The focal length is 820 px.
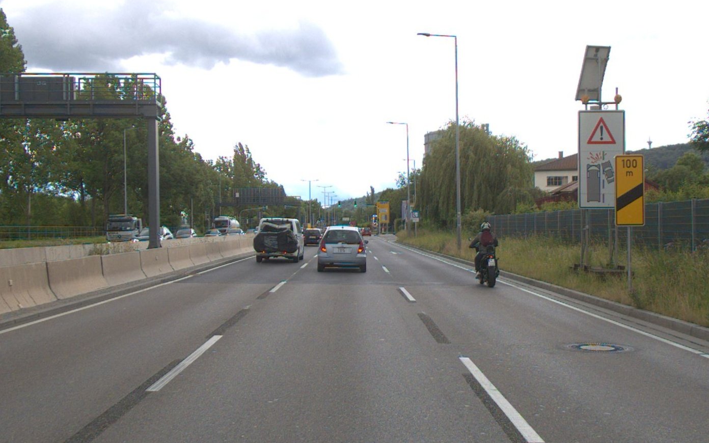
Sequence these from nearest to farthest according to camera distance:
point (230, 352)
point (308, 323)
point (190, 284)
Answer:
point (230, 352) → point (308, 323) → point (190, 284)

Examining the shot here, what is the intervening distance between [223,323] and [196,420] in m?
6.81

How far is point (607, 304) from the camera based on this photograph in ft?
54.7

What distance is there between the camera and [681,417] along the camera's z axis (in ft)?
22.5

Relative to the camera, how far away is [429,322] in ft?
44.8

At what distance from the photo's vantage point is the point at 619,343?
11361 millimetres

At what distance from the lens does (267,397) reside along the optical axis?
297 inches

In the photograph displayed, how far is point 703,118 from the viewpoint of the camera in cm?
3381

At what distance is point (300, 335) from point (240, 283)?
11.0m

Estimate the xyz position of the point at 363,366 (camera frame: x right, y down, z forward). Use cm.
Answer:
(11, 154, 916)

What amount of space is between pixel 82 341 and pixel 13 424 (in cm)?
478

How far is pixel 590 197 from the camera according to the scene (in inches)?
854

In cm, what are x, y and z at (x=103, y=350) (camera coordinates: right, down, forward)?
(-315, 155, 1041)

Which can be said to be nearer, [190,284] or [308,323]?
[308,323]

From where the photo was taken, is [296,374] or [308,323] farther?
[308,323]

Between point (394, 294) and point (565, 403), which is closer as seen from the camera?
point (565, 403)

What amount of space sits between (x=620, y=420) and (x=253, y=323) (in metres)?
7.73

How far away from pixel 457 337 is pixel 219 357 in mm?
3673

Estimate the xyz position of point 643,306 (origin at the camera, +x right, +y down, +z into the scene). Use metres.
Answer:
(5.31, 1.49, 15.01)

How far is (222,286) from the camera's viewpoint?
71.3 ft

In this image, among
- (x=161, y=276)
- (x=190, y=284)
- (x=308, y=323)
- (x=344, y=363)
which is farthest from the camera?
(x=161, y=276)

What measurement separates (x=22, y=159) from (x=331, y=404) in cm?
7982

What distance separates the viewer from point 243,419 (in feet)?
21.9
